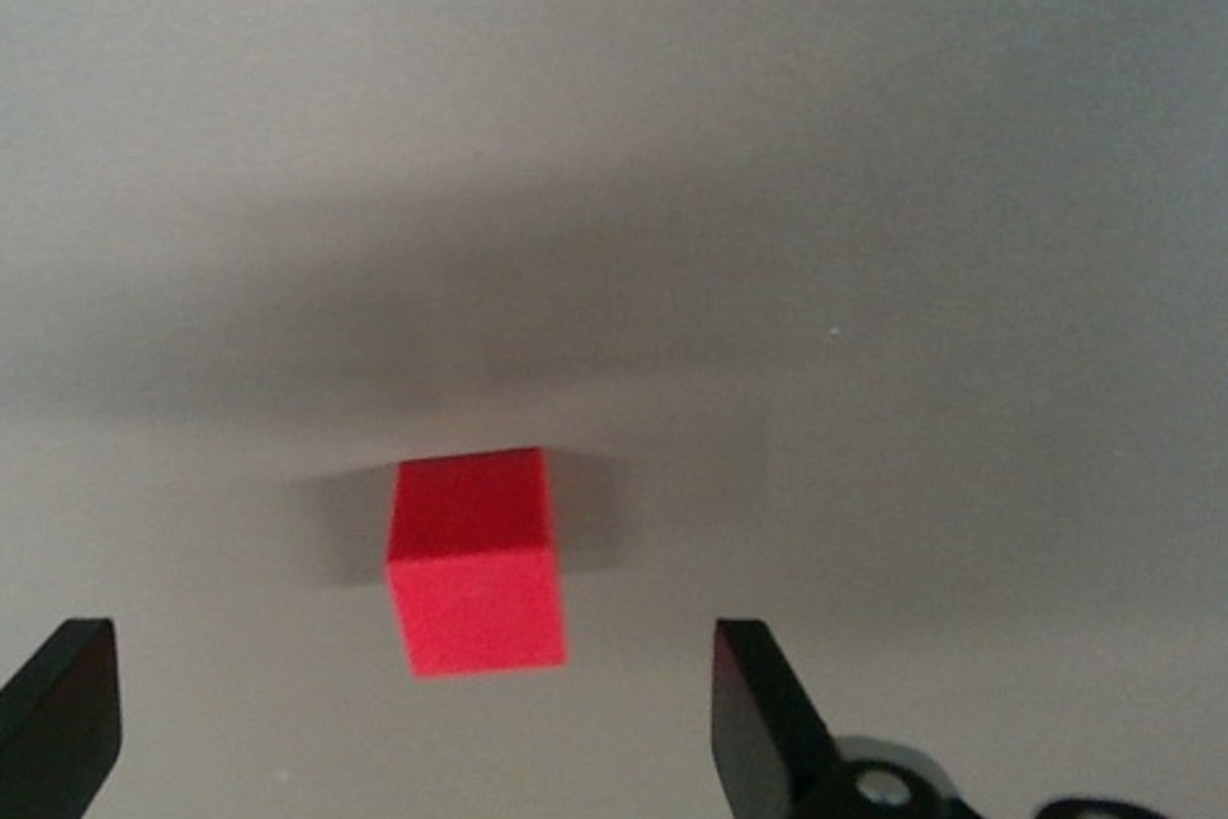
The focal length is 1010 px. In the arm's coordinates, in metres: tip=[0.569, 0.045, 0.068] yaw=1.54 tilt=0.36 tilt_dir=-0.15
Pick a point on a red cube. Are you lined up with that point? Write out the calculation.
Red cube: at (478, 564)
Going straight down, the gripper lands at: (446, 447)
Offset right in the image ≈ 0.008 m
Offset up in the image ≈ -0.009 m
Image right, in the arm's axes = (cos(yaw), sin(yaw)) = (cos(1.54), sin(1.54)) = (0.031, 1.000)
Image up, in the arm's axes = (-sin(yaw), cos(yaw)) = (-1.000, 0.031)
Move = offset right * image right + offset up * image up = 0.008 * (0.031, 1.000) + (-0.009) * (-1.000, 0.031) = (0.009, 0.008) m
Target = tip + move = (0.569, 0.045) + (0.009, 0.008) = (0.578, 0.053) m
Length of the move = sqrt(0.009^2 + 0.008^2) = 0.012 m
Lined up (within 0.02 m)? 0.012 < 0.02, so yes
